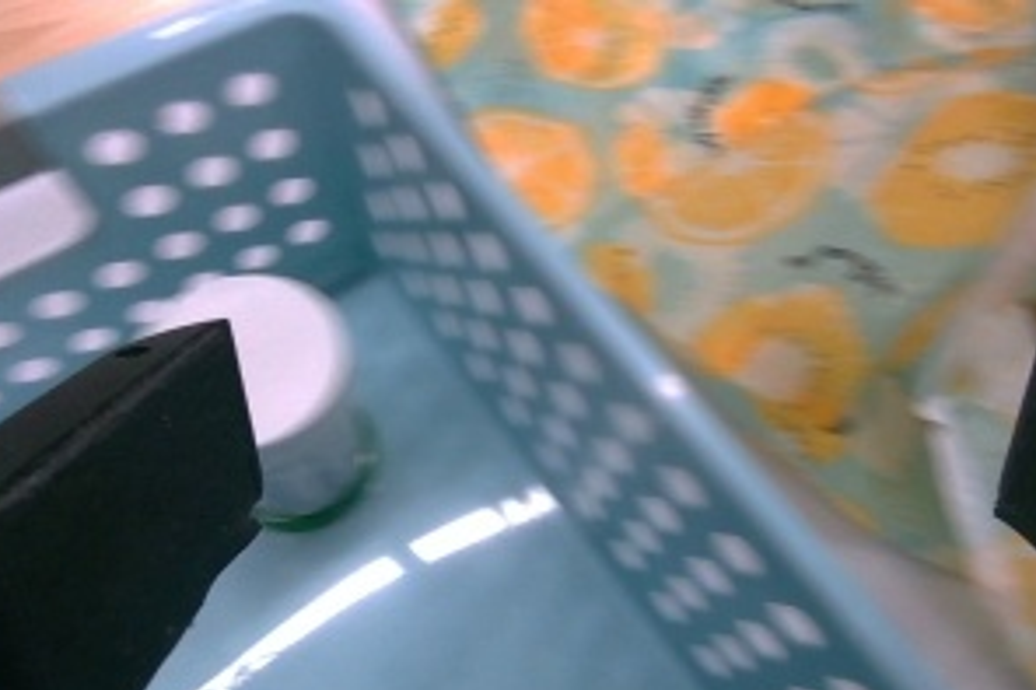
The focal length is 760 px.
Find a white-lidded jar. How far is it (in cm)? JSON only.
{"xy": [281, 404], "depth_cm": 14.7}
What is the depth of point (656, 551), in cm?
16.1
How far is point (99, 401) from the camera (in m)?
0.067
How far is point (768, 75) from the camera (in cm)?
26.9
